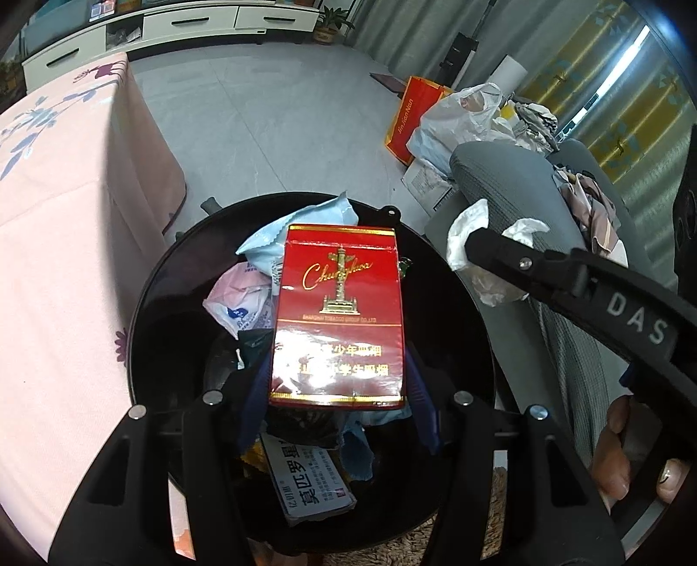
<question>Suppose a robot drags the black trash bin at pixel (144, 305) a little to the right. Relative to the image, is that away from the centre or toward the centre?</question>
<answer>toward the centre</answer>
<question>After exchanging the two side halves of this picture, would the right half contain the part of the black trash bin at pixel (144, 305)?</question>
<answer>yes</answer>
